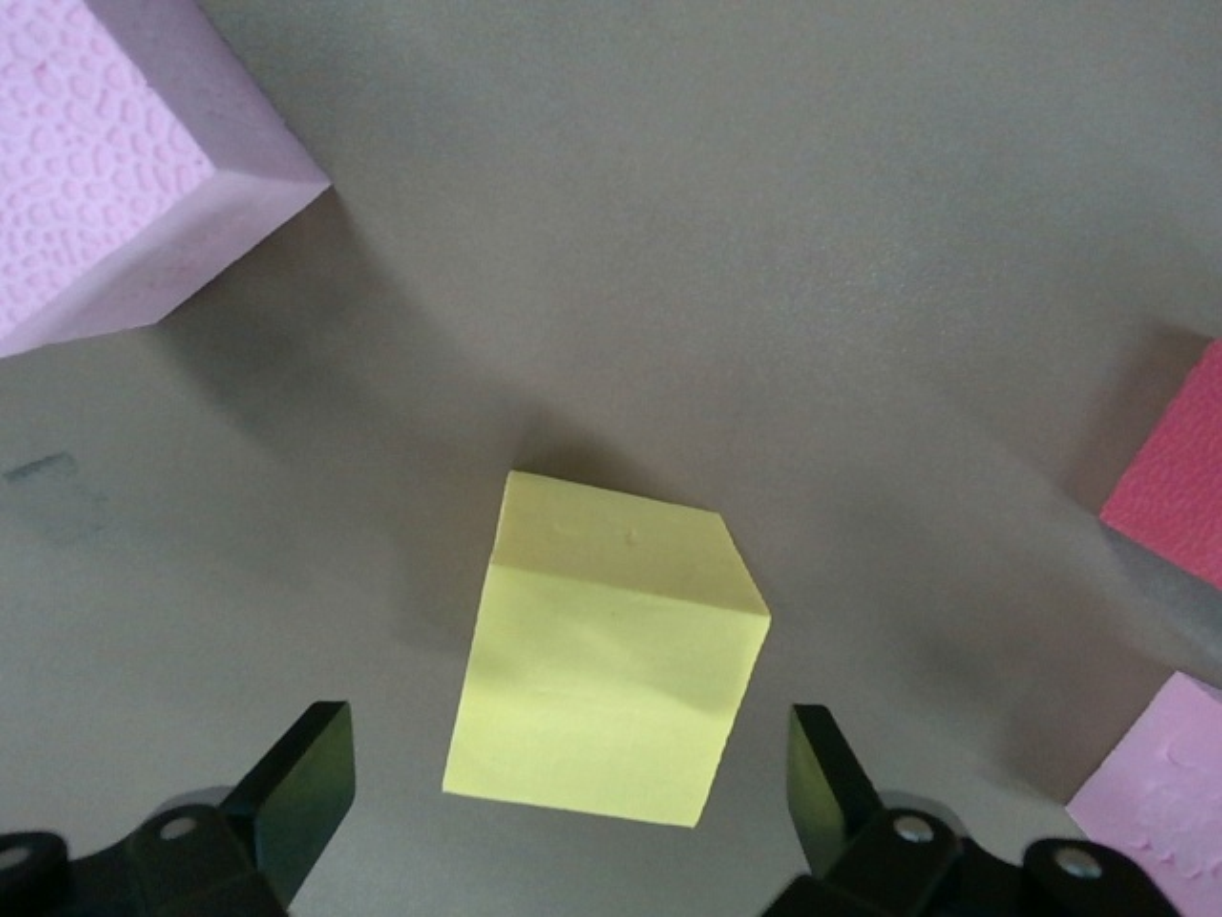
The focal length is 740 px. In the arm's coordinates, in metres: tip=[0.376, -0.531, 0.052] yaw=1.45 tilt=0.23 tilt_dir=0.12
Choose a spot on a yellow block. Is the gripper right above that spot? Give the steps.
Yellow block: pixel (608, 652)
Going straight down, the gripper lands at: (570, 746)
Offset right in the image: about 0.009 m
Offset up in the image: about 0.026 m
Image right, in the arm's axes = (cos(yaw), sin(yaw)) = (cos(1.45), sin(1.45)) = (0.121, 0.993)
Image up, in the arm's axes = (-sin(yaw), cos(yaw)) = (-0.993, 0.121)
Move = offset right * image right + offset up * image up = 0.009 * (0.121, 0.993) + 0.026 * (-0.993, 0.121) = (-0.025, 0.012) m
Target = tip + move = (0.376, -0.531) + (-0.025, 0.012) = (0.351, -0.519) m
Distance to move = sqrt((-0.025)^2 + 0.012^2) = 0.028 m
Lined up (within 0.02 m)? 0.028 >= 0.02, so no
